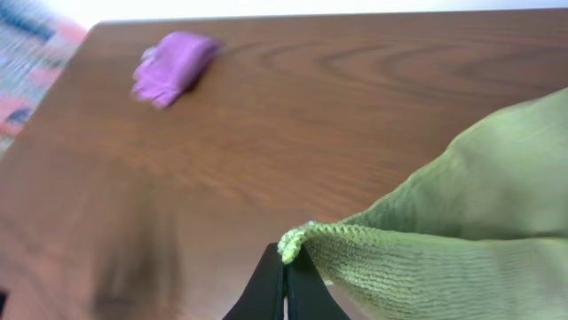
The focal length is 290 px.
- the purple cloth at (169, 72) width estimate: 16.9 cm
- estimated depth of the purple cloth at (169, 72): 52.6 cm
